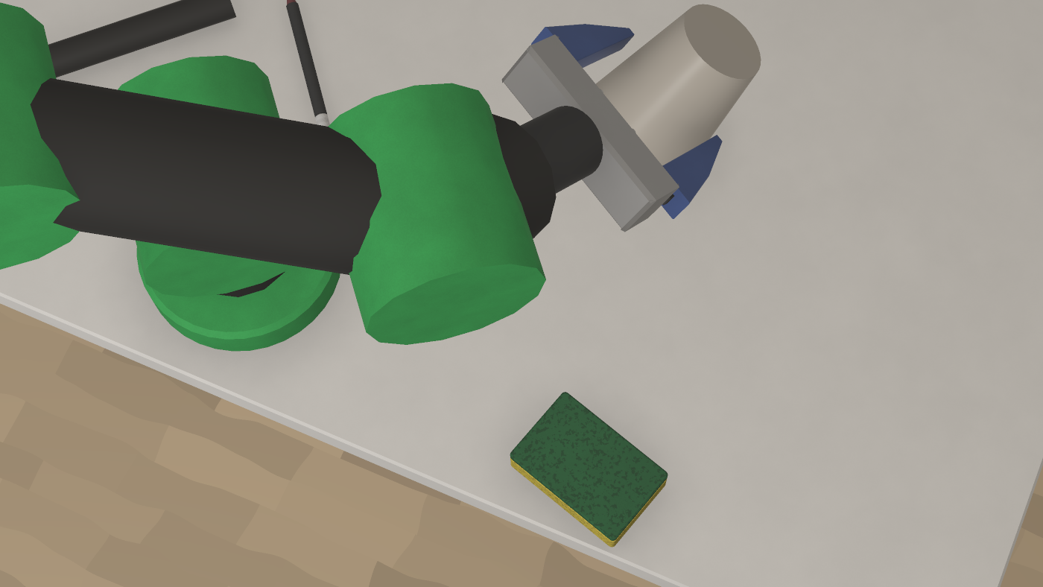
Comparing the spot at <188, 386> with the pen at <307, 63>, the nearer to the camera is the pen at <307, 63>.
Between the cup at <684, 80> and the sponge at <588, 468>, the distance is 0.9 ft.
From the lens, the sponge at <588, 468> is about 4.0 ft away.
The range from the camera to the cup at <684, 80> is 4.0 ft.
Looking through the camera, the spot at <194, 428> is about 7.1 ft away.
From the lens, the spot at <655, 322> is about 4.2 ft away.
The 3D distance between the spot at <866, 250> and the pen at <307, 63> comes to 1.4 ft.
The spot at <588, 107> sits 3.8 ft from the camera.
